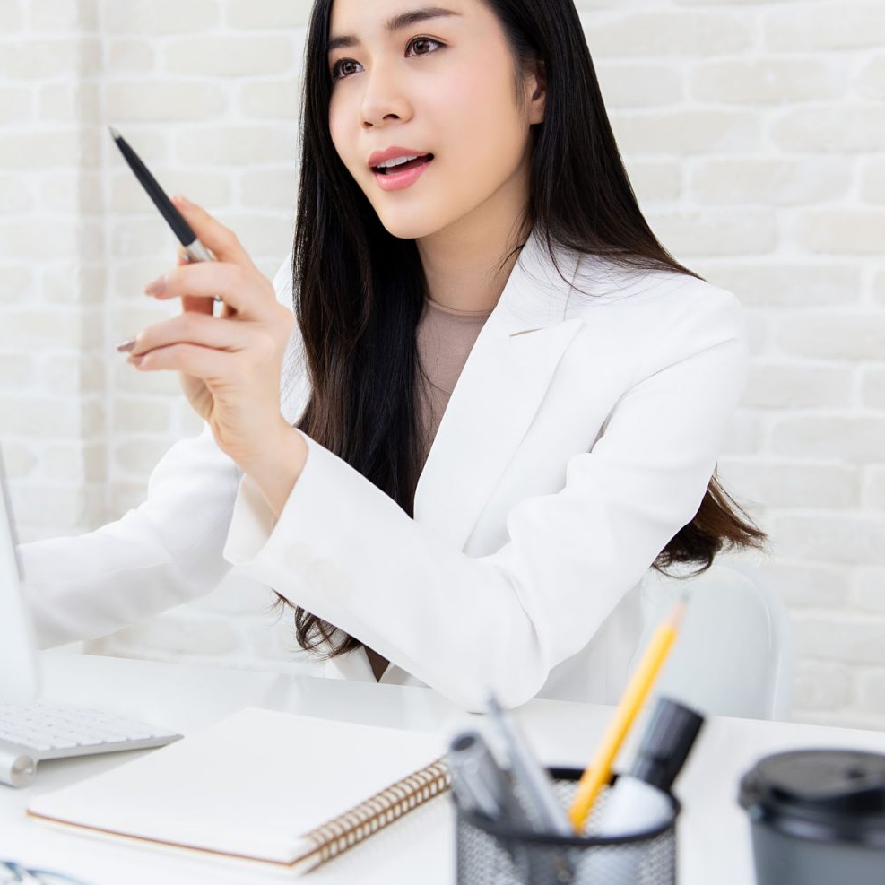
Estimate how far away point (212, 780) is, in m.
0.839
